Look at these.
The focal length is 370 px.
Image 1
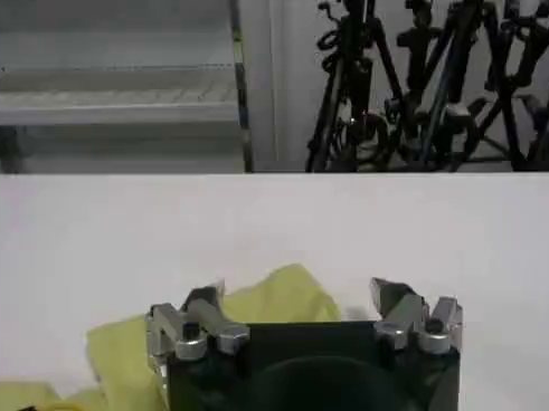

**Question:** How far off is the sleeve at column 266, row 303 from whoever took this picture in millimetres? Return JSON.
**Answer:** {"answer_mm": 247}

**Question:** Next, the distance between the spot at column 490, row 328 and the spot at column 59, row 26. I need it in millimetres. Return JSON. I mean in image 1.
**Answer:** {"answer_mm": 1366}

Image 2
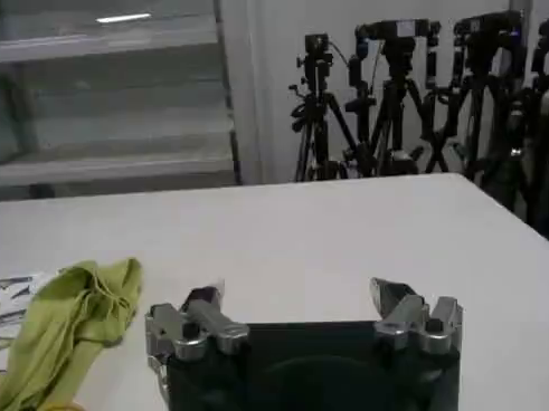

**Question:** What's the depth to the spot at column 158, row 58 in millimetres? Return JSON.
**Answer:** {"answer_mm": 1423}

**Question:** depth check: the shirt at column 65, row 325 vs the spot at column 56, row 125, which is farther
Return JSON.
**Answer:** {"answer": "spot at column 56, row 125"}

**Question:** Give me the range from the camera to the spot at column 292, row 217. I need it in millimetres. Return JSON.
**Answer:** {"answer_mm": 542}

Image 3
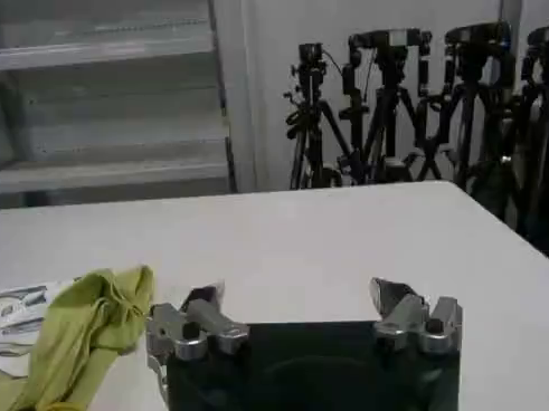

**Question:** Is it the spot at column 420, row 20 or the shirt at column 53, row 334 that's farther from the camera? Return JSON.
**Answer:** {"answer": "spot at column 420, row 20"}

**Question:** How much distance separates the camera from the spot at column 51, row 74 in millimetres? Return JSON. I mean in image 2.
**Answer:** {"answer_mm": 1469}

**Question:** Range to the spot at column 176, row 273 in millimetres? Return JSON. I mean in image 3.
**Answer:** {"answer_mm": 452}

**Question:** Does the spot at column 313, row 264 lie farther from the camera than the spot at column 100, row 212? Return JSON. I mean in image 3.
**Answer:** {"answer": false}

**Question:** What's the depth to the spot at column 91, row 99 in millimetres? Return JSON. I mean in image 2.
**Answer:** {"answer_mm": 1491}

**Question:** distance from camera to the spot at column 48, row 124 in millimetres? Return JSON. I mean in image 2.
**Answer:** {"answer_mm": 1537}

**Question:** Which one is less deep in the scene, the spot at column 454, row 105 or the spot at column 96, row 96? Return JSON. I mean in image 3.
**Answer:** {"answer": "spot at column 454, row 105"}

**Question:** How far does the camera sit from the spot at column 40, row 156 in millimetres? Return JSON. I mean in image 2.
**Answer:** {"answer_mm": 1432}

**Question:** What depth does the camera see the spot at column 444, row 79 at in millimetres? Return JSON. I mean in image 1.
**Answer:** {"answer_mm": 885}

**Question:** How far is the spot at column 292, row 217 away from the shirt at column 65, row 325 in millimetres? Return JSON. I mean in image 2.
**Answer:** {"answer_mm": 316}

